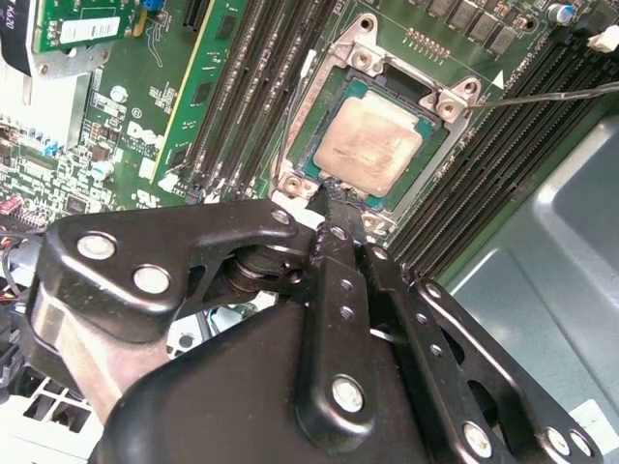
The direct distance between the point at x=263, y=18 and the square beige cpu @ x=372, y=145 works out to 2.9 inches.
The direct distance between the point at x=398, y=66 and the point at x=385, y=54 works out to 0.3 inches.
The direct distance between the point at x=203, y=127 and the point at x=285, y=380 works out to 6.1 inches.
The direct distance between the point at x=246, y=135 and the point at x=193, y=130 works out to 1.0 inches.
